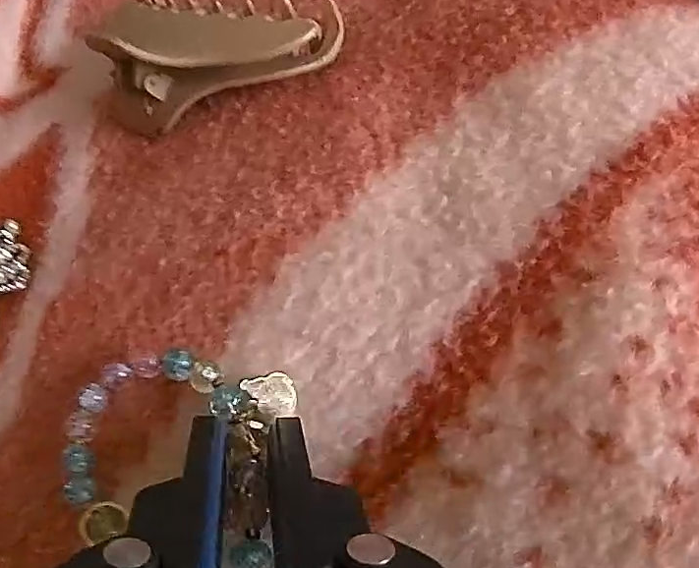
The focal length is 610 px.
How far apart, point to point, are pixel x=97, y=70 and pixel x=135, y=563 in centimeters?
24.8
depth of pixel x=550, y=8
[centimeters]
18.3
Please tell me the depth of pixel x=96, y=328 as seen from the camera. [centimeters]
16.0
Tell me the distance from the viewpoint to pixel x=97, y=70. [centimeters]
25.4
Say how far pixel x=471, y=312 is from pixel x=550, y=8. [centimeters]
11.7
